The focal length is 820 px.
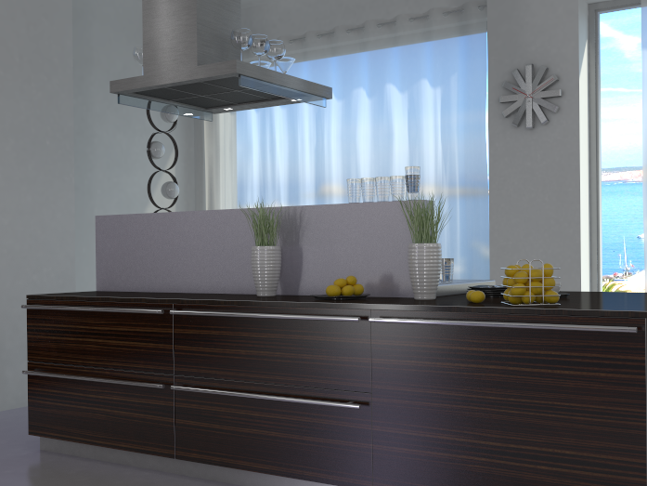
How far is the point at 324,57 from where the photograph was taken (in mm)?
7658

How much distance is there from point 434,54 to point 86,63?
3.11 m

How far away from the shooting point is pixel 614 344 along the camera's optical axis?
2.77 meters

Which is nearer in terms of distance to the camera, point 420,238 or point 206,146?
point 420,238

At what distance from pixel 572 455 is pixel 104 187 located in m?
5.75

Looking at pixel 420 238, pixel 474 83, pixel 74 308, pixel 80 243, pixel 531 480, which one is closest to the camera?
pixel 531 480

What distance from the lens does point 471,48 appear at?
675 centimetres

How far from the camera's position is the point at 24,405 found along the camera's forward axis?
5.95m

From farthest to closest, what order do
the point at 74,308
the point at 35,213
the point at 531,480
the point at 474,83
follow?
the point at 474,83, the point at 35,213, the point at 74,308, the point at 531,480

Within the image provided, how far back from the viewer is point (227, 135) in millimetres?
8292

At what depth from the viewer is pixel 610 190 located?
6.32 metres

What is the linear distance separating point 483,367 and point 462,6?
453 cm

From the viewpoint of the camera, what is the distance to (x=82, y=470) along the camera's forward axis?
4.13 m

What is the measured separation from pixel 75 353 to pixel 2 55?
2580 mm

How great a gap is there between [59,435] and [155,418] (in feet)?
2.38

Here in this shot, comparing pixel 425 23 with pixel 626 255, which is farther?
pixel 425 23

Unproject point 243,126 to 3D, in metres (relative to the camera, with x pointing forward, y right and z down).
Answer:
(8.18, -0.78, -1.14)

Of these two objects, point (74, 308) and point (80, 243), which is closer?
point (74, 308)

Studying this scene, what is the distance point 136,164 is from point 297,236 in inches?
168

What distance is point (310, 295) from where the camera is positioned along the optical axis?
159 inches

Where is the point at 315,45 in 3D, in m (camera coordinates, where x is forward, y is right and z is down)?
(7.66, -0.07, -1.83)

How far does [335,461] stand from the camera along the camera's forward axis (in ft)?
11.2

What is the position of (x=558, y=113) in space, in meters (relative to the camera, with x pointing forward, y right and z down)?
(6.28, 1.81, -1.00)
